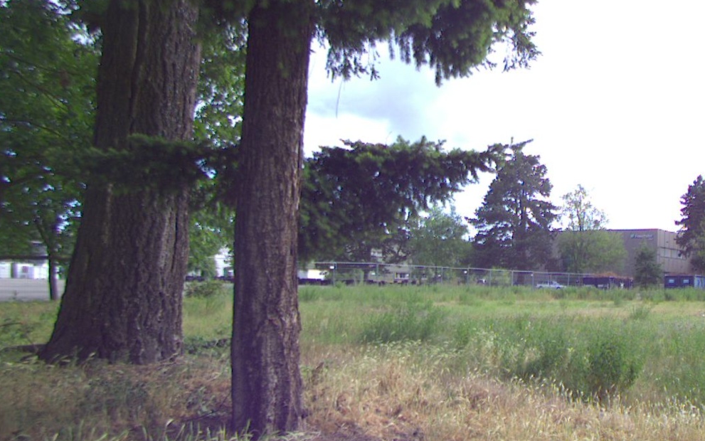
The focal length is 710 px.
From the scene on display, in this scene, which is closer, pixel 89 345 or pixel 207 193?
pixel 207 193

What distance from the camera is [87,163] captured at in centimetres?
548

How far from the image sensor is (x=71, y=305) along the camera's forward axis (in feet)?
21.7

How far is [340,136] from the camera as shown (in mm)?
5757

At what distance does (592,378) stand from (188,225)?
500cm

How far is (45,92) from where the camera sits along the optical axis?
8.80 meters

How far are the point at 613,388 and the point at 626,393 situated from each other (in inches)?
8.1

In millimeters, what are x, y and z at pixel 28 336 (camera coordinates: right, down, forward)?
(-3518, 1250, 8257)

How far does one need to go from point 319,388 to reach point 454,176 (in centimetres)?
204

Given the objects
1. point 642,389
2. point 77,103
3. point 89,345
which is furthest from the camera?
point 642,389

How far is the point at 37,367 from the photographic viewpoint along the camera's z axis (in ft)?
19.1

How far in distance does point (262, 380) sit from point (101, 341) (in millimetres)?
2436

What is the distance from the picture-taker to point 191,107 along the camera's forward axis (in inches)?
285

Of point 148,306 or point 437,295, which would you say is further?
point 437,295

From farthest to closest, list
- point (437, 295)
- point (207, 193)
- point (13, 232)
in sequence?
point (437, 295) > point (13, 232) > point (207, 193)

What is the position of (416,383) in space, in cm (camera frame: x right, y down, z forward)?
(65, 158, 703)

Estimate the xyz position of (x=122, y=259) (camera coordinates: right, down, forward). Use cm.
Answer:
(-204, 36, 668)

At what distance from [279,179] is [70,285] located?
9.61 feet

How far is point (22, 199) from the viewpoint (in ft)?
34.0

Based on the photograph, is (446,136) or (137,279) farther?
(137,279)

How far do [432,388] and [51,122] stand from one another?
492 cm

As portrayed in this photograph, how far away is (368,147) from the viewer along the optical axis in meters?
5.60

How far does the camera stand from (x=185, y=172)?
18.9 feet
